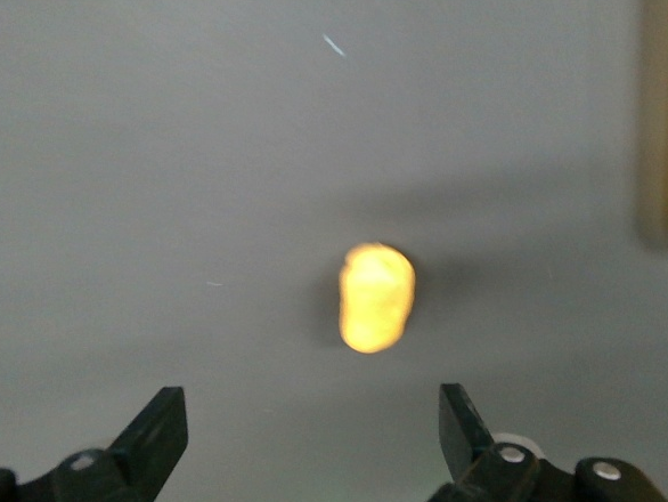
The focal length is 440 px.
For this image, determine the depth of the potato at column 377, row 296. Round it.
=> 35 cm.
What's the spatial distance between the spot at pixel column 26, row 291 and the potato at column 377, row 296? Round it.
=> 31 cm.
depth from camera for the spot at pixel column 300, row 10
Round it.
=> 33 cm.
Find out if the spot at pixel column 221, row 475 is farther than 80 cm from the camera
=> No.
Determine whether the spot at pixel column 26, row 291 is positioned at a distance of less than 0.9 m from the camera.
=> Yes.
